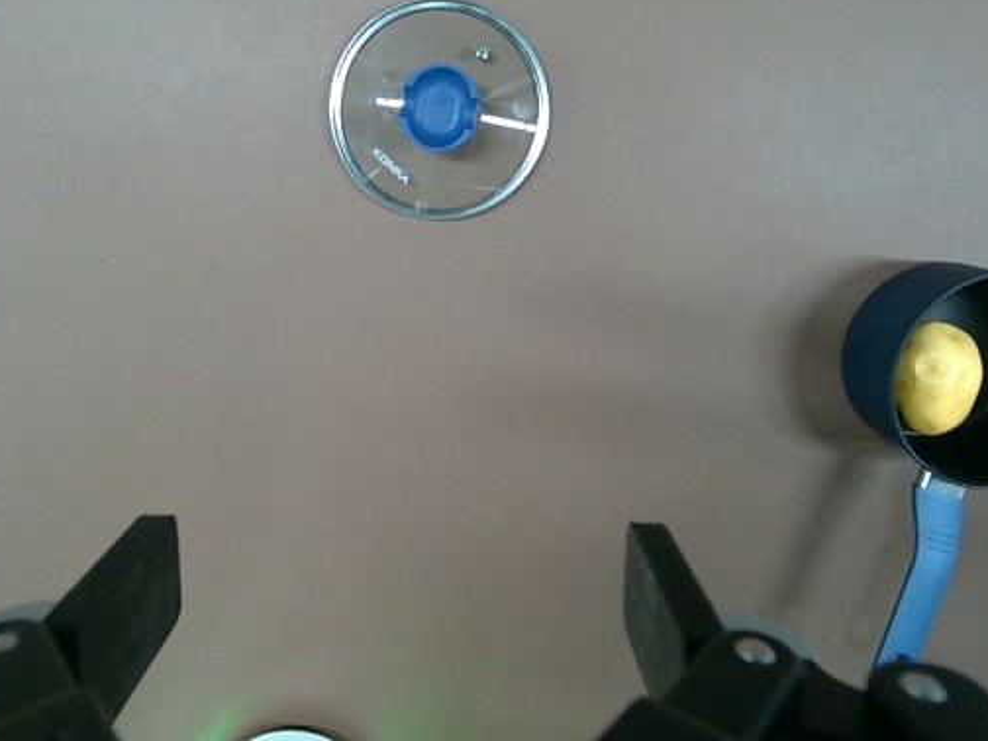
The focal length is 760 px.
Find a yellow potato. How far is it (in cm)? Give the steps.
Location: (939, 367)
Edges: (918, 429), (959, 327)
Span in the image = √((959 − 918)² + (429 − 327)²) = 110 px
Physical span ≈ 8.9 cm
Depth = focal length × physical span / span in the image = 760 × 8.9 / 110 = 61.5 cm
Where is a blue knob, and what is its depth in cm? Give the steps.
Location: (442, 95)
Edges: (440, 65), (440, 149)
Span in the image = 149 − 65 = 84 px
Physical span ≈ 6.0 cm
Depth = focal length × physical span / span in the image = 760 × 6.0 / 84 = 54.3 cm
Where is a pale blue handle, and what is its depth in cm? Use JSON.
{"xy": [939, 500], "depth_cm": 57.8}
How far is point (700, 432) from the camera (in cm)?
64.9
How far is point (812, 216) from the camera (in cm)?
62.4
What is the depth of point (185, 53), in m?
0.589
